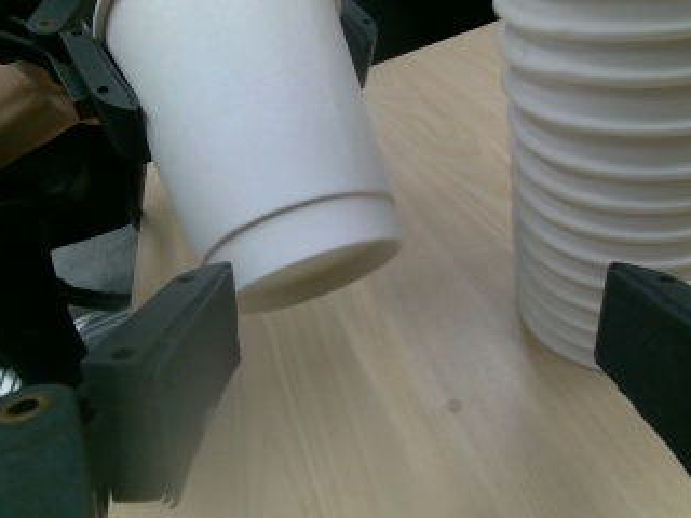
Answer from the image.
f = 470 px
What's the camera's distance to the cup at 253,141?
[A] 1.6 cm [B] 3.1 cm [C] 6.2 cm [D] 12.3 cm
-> D
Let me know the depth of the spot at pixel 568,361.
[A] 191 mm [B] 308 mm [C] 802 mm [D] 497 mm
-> A
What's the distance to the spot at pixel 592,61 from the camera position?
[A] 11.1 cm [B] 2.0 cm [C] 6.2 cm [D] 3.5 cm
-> A
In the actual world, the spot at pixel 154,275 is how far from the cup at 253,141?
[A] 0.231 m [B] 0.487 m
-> A
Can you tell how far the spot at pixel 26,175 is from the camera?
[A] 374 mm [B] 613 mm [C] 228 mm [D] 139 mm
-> A
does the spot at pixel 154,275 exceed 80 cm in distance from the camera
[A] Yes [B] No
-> B
